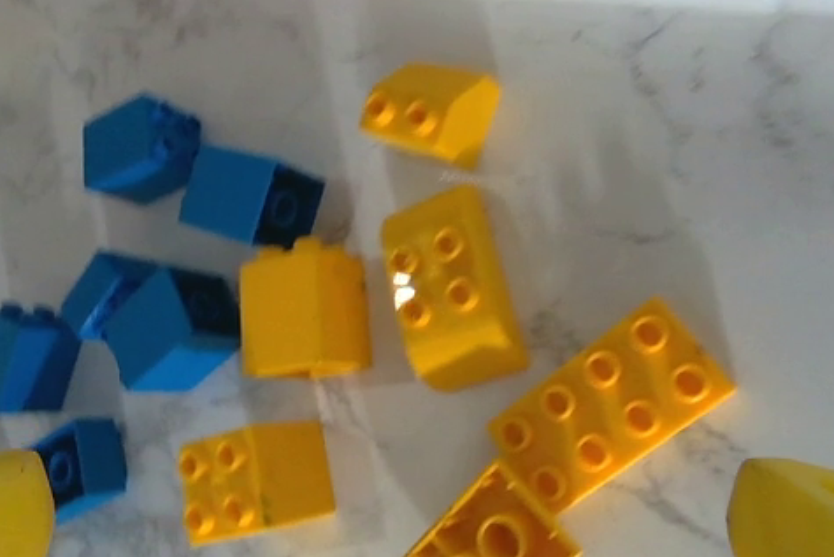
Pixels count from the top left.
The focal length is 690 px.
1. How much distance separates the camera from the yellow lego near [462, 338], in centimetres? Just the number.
20.7
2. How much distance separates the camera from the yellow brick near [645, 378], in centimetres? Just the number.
18.6
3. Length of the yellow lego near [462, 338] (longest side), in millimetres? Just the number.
60
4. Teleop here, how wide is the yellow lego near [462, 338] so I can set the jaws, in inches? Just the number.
1.4
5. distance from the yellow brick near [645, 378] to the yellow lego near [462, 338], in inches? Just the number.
2.0
